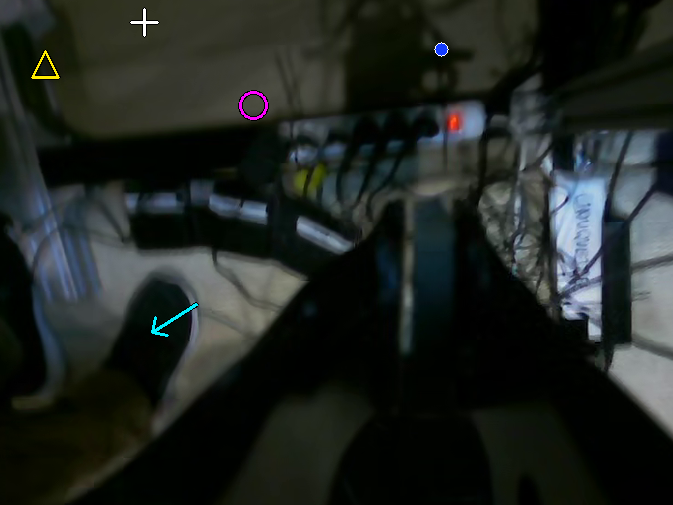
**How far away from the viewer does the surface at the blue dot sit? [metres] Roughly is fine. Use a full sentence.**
The surface at the blue dot has a depth from the camera of 0.66m.

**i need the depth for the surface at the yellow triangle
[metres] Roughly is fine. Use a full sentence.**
The surface at the yellow triangle appears at a camera distance of 0.84m.

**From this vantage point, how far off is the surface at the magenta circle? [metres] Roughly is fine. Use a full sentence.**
From the lens, the surface at the magenta circle is about 0.75m away.

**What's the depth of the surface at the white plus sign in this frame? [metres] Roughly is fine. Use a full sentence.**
The photo places the surface at the white plus sign at a depth of 0.78m.

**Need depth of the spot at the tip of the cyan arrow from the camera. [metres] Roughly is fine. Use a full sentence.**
The spot at the tip of the cyan arrow appears at a camera distance of 0.79m.

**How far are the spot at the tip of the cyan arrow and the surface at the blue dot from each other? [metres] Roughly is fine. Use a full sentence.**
Between the spot at the tip of the cyan arrow and the surface at the blue dot, the distance is 0.58m.

